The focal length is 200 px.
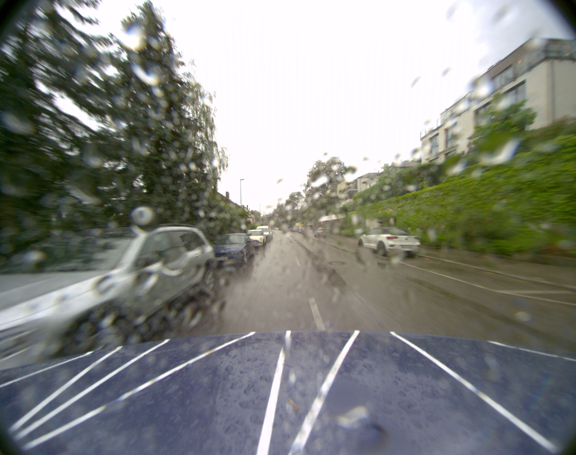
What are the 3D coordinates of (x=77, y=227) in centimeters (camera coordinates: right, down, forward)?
(-619, -7, 591)

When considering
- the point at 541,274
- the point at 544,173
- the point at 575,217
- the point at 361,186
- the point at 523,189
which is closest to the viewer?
the point at 541,274

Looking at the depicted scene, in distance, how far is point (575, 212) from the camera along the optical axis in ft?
24.7

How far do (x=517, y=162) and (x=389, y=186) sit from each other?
11.7 metres

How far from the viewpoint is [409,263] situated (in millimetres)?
9400

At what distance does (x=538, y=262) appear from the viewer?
278 inches

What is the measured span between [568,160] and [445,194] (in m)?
5.82

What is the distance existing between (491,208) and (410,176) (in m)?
7.90

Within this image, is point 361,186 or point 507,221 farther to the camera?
point 361,186

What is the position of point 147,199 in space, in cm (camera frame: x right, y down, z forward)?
(-655, -137, 933)

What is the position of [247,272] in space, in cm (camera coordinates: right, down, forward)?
(-159, 163, 779)

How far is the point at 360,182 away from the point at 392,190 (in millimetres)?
36640

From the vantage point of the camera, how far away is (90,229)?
620 centimetres

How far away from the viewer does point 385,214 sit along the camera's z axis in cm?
2155

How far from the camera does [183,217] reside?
12.1 m

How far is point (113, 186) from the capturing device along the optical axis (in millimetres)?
7320

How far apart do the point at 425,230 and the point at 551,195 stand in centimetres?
764

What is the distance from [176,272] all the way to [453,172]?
633 inches

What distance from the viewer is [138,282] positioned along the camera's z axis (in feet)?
8.77

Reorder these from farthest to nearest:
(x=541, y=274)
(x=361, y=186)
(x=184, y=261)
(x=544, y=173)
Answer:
(x=361, y=186), (x=544, y=173), (x=541, y=274), (x=184, y=261)

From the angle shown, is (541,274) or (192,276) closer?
(192,276)

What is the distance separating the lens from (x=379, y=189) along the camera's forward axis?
22808 mm

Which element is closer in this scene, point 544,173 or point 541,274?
point 541,274
